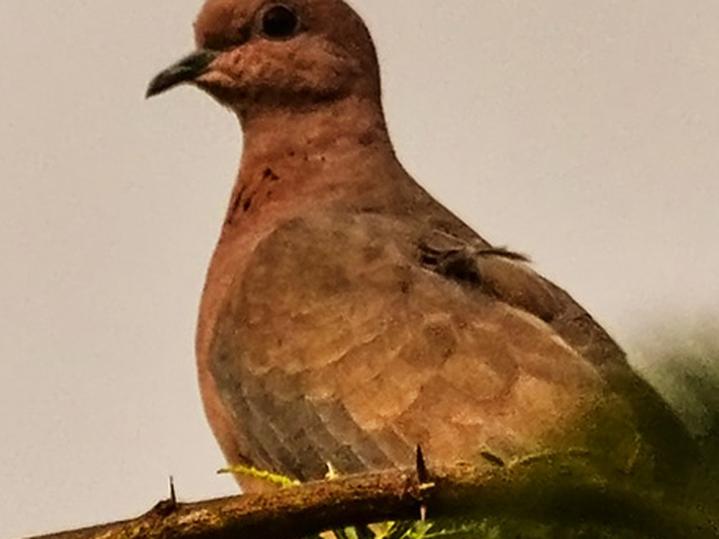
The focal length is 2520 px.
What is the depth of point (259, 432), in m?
0.553
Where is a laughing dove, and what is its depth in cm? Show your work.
Pixel: (373, 280)
Opposite edges: (196, 20), (652, 481)
Size in pixels = √((652 − 196)² + (481 − 20)²) = 648 px
Actual size ≈ 14.5 cm
Distance from the camera = focal length × actual size / size in pixels = 2520 × 14.5 / 648 = 56.4 cm
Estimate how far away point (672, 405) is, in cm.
27.9
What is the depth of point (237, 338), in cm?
57.1
